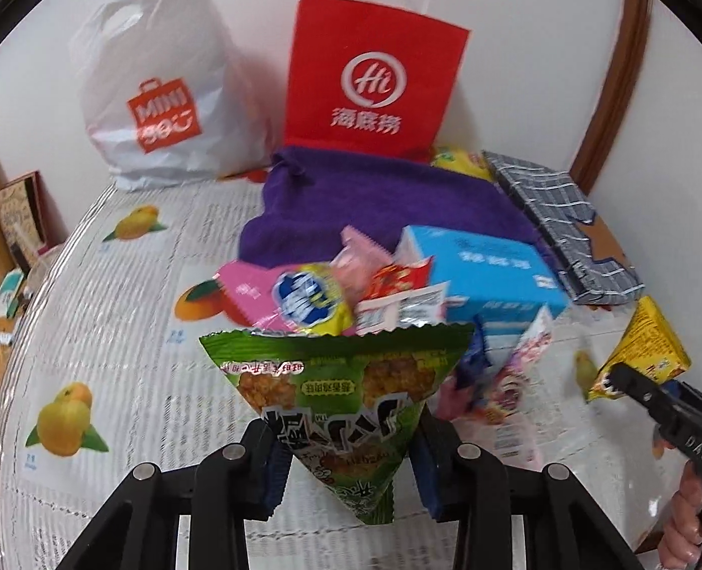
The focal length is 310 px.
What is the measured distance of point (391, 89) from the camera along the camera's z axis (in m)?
0.365

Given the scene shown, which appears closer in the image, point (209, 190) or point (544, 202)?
point (209, 190)

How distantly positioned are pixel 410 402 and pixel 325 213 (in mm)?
304

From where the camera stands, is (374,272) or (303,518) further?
(374,272)

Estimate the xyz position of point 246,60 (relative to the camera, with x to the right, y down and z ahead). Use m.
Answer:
(-0.167, -0.374, 0.386)

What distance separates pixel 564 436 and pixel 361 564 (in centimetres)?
19.9

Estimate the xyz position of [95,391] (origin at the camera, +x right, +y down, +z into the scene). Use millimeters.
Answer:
(-193, 74, 162)

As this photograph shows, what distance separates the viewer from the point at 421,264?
8.84 inches

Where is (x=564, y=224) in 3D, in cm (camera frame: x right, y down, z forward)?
(38.6, -11.9, 45.7)

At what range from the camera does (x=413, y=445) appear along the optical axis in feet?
0.285

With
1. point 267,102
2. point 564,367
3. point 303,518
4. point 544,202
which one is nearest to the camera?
point 303,518

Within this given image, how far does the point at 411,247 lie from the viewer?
0.258 m

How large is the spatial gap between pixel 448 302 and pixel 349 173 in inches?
11.33

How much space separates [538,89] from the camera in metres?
0.467

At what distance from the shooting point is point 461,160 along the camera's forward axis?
0.487m

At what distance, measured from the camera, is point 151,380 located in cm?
18.2

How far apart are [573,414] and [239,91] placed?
1.696 feet

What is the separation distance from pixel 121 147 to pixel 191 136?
4.12 inches

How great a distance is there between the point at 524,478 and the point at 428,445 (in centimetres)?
3.0

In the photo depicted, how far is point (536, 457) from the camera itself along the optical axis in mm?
170

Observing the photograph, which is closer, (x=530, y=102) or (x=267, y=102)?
(x=267, y=102)

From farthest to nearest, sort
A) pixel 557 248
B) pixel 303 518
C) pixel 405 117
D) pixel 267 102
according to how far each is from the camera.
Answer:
pixel 267 102, pixel 405 117, pixel 557 248, pixel 303 518

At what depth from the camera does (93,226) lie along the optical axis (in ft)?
0.944
